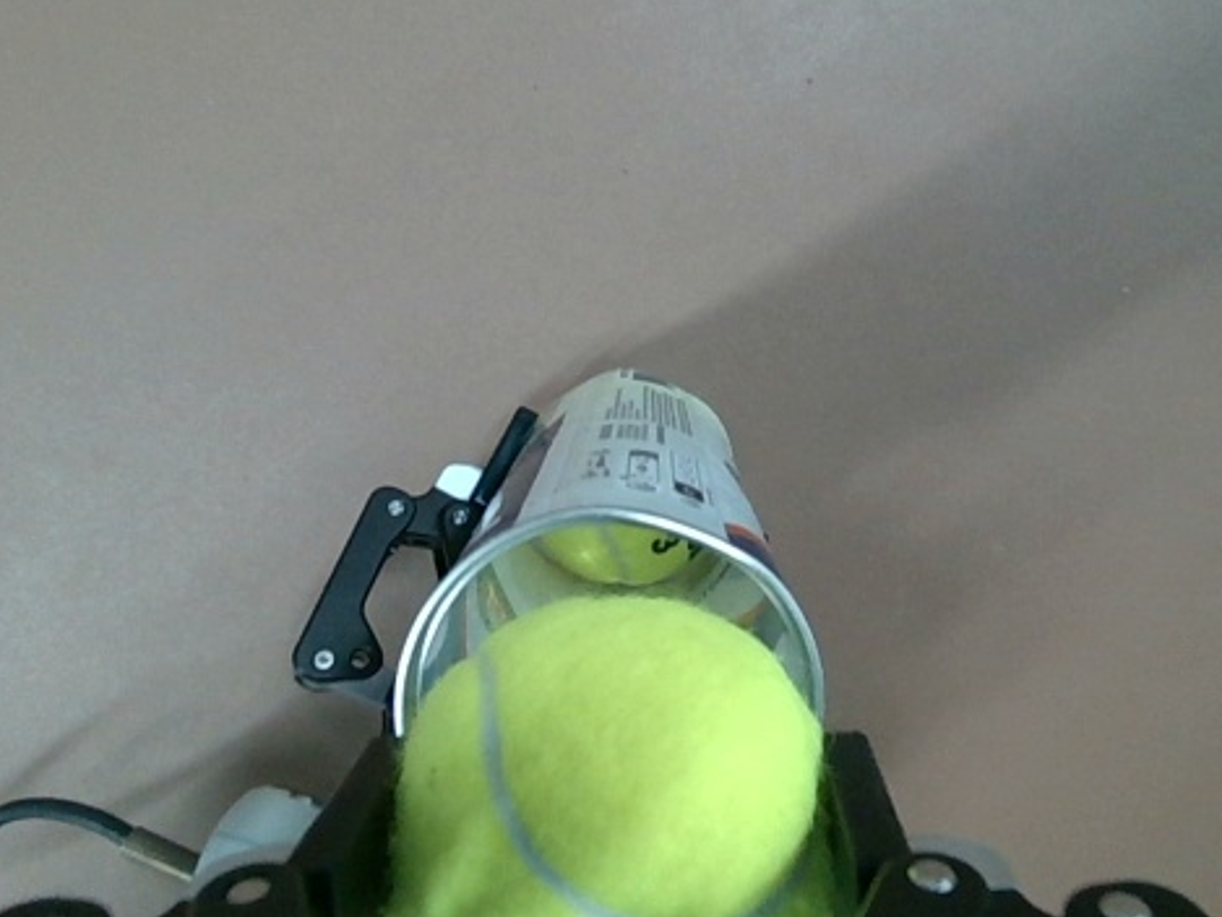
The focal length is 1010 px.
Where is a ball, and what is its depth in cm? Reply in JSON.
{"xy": [608, 824], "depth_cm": 11.9}
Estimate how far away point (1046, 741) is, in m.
0.407
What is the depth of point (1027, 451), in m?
0.385
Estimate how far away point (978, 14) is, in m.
0.357
